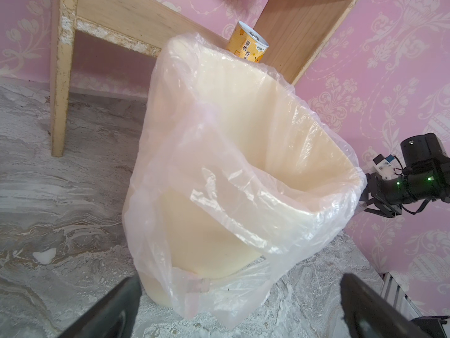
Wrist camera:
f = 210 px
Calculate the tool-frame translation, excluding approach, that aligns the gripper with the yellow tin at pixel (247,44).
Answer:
1.4 centimetres to the right, 10.2 centimetres up
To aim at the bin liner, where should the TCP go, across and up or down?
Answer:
0.4 centimetres to the right, 2.5 centimetres up
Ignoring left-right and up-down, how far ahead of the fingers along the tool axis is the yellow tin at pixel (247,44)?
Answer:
~38.7 centimetres
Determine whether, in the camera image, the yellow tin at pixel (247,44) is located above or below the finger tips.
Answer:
above
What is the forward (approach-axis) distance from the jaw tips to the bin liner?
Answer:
~4.2 centimetres
